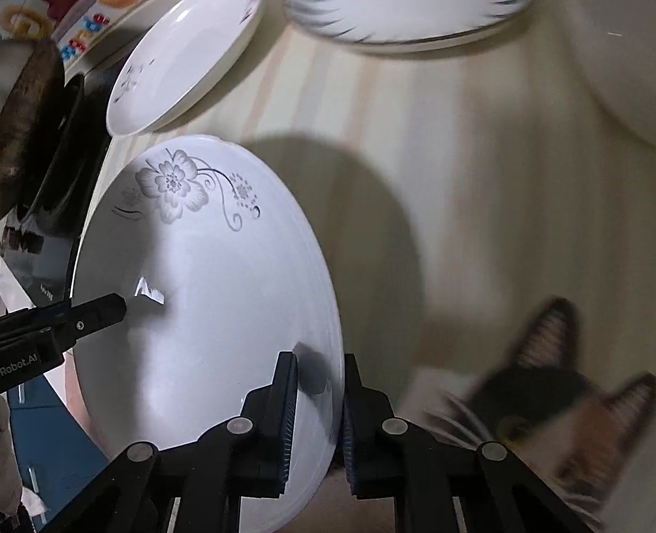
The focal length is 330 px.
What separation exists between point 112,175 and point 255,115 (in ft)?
0.621

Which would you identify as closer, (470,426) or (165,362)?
(470,426)

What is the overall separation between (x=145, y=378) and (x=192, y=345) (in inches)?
2.16

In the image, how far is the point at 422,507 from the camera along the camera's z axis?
49mm

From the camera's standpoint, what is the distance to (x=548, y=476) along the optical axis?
110 mm

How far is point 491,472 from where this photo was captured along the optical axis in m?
0.057

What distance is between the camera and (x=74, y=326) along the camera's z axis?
0.506 feet

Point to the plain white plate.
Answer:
[652, 67]

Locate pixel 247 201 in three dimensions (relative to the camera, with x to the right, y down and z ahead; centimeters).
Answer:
(-3.7, -3.1, 14.8)

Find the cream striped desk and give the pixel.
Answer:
(503, 195)

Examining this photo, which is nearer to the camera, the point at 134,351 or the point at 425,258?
the point at 425,258

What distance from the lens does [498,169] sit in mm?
142

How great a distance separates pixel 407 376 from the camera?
0.149m

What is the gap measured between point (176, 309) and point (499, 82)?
0.231 metres

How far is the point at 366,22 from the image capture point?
18.3cm

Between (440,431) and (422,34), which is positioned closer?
(440,431)

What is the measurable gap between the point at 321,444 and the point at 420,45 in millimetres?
197

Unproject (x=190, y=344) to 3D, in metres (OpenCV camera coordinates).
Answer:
(-0.079, 0.045, 0.174)

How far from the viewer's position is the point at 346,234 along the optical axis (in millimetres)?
170
